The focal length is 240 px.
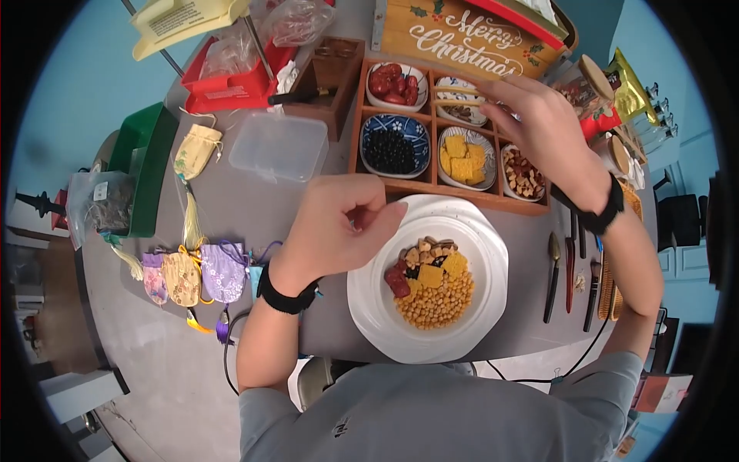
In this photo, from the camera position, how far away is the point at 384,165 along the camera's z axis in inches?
12.08

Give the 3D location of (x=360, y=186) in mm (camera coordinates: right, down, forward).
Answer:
(-4, -33, 178)

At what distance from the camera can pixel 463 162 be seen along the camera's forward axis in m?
0.306

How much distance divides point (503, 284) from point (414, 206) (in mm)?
166

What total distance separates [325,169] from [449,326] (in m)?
0.280

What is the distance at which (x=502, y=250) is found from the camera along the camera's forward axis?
0.937 ft

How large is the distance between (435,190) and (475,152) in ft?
0.332

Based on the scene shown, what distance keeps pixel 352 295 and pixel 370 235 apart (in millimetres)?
117

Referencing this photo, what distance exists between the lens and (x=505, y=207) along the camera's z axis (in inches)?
11.43

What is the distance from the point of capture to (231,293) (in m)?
0.292

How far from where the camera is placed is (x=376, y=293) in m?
0.274

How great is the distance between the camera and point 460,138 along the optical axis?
1.014 ft

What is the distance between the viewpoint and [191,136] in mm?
300

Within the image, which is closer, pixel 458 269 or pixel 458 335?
pixel 458 335

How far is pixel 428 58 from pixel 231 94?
1.196ft

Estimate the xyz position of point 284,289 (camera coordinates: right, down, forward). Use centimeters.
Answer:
(-7.6, 5.5, 20.6)

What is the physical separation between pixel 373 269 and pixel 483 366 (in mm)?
1234

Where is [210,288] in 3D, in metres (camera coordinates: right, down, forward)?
(-0.231, 0.087, 0.286)

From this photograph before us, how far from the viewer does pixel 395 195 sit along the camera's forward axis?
29.0cm
